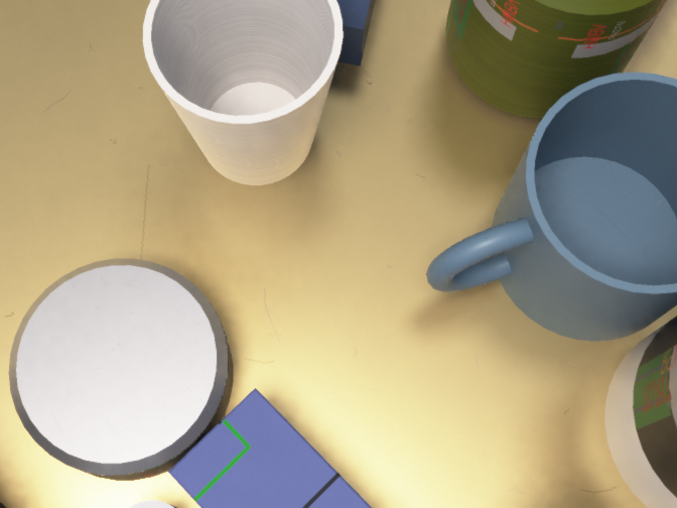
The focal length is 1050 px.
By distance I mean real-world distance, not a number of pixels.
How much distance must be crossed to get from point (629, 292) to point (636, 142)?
9.5 cm

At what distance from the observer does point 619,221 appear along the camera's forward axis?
0.451 metres

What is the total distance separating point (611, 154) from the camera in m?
0.453

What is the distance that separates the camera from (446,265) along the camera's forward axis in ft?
1.265

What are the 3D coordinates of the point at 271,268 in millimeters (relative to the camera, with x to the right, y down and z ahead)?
(-29, 6, 446)

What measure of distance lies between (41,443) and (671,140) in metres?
0.272

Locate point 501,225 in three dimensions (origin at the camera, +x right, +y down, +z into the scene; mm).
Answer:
(59, -10, 381)

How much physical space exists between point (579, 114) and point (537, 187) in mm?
53

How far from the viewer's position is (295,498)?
38.0cm

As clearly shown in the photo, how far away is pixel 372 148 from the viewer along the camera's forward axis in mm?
463

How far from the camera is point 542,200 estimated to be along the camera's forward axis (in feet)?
1.487

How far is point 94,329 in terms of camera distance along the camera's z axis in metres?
0.402

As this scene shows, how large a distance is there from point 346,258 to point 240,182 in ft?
0.188

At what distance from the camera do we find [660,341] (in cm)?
38.1

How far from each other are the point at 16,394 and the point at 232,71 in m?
0.165

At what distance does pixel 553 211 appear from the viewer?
0.452 meters

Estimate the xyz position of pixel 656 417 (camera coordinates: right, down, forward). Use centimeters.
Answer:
(11.0, 5.7, 36.7)

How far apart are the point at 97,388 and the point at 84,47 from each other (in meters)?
0.167
